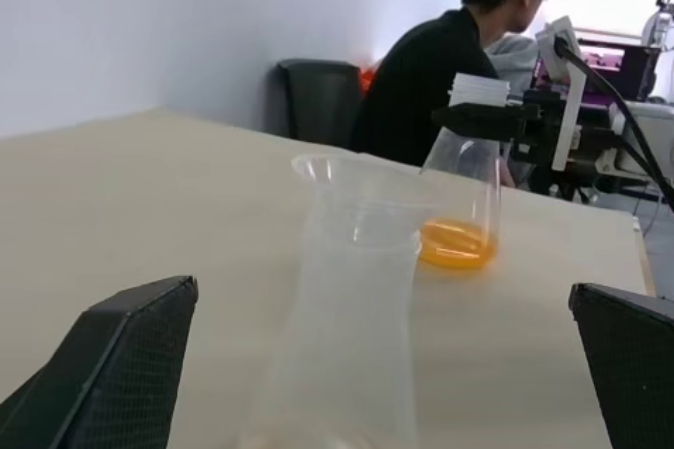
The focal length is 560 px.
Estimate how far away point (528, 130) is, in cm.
39.6
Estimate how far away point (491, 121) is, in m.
0.39
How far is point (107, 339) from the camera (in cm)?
6.9
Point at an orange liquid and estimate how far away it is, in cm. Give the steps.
Position in the image: (453, 244)
Edge pixels: (457, 269), (460, 221)
Size in pixels = sqrt((460 - 457)**2 + (269 - 221)**2) = 48 px
True size ~ 4.0 cm
Depth = focal length * true size / size in pixels = 560 * 4.0 / 48 = 46.7 cm
